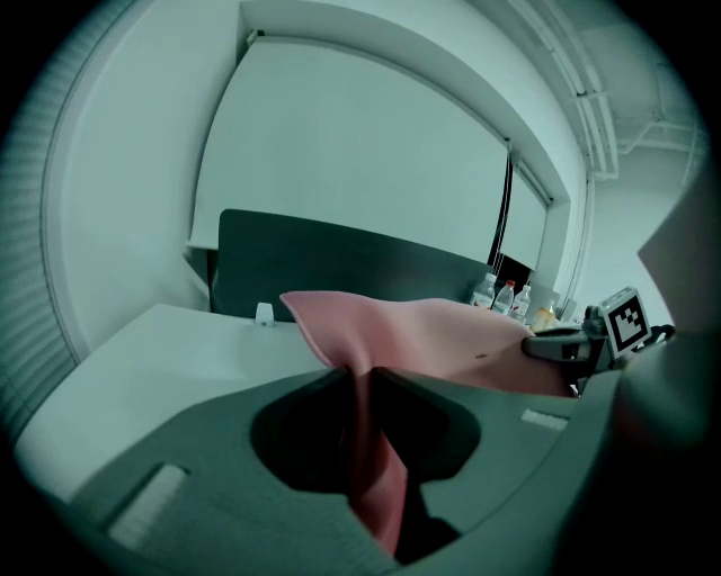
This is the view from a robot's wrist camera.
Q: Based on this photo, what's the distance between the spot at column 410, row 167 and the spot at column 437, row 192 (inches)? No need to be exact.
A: about 6 in
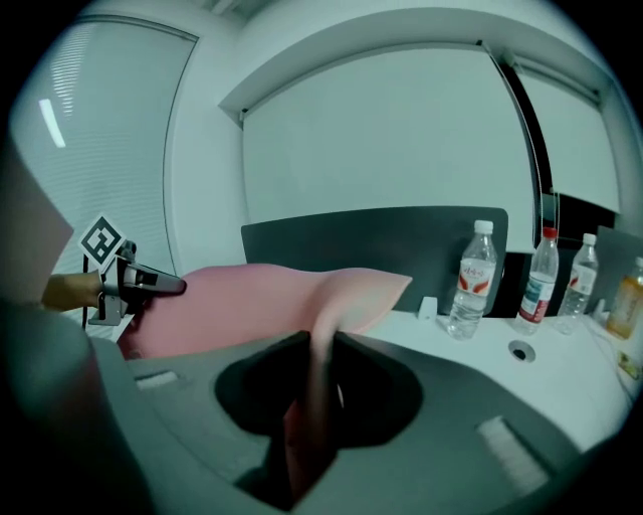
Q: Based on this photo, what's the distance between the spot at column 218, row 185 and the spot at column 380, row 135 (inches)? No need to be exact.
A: about 31 in
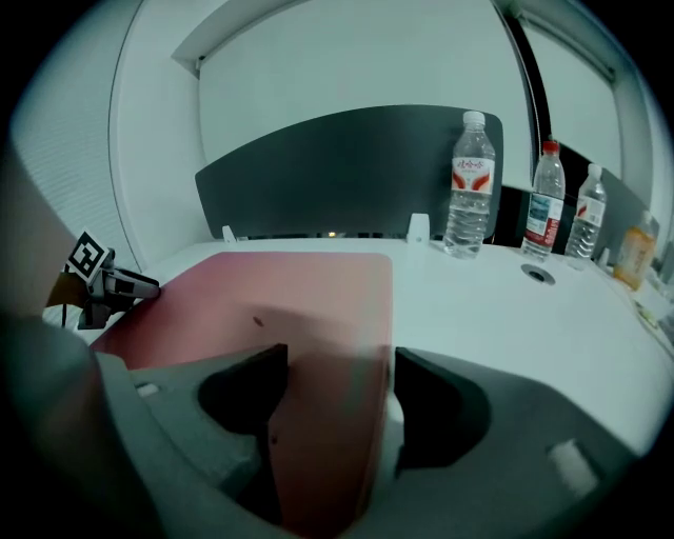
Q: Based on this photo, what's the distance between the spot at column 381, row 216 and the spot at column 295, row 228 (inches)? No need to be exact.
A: about 8 in
